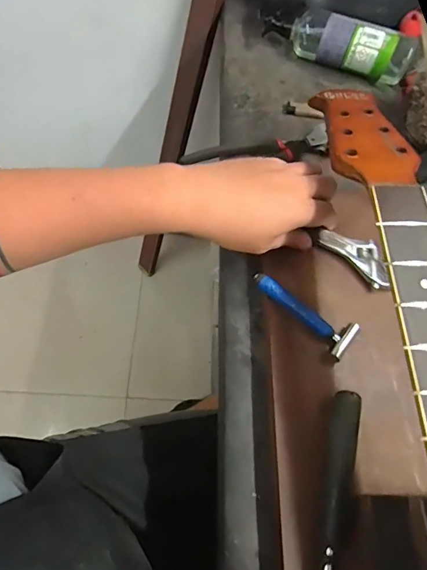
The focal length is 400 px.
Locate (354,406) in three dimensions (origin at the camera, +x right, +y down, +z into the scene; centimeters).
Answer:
(11.8, 10.2, 34.3)

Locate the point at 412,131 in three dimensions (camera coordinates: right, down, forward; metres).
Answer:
(0.257, -0.199, 0.522)

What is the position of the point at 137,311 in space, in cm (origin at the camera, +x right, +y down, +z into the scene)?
(-24.3, 8.3, 128.2)

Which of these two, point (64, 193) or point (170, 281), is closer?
point (64, 193)

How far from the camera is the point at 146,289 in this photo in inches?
50.51

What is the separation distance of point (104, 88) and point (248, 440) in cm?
99.5

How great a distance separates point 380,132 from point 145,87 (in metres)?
0.840

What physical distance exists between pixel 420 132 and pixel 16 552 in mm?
575

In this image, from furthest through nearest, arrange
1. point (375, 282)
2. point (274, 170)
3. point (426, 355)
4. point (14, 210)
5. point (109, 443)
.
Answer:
point (109, 443) > point (375, 282) > point (274, 170) > point (14, 210) > point (426, 355)

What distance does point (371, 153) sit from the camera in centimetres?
36.3

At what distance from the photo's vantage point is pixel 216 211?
0.356 metres

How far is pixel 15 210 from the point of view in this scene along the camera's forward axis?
1.065 ft

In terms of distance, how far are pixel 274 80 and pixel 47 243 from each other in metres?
0.438

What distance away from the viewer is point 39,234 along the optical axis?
0.342 meters

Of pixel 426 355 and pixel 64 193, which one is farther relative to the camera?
pixel 64 193

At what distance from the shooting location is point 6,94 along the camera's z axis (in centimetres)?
99.0

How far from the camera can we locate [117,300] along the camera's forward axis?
1.283 metres

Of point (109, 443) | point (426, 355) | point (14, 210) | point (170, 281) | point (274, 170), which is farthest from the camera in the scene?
point (170, 281)

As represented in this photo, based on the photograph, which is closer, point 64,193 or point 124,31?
point 64,193

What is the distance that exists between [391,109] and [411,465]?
1.636 feet

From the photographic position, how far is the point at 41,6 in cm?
80.2

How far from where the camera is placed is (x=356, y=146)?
369 millimetres

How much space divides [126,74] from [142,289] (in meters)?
0.616
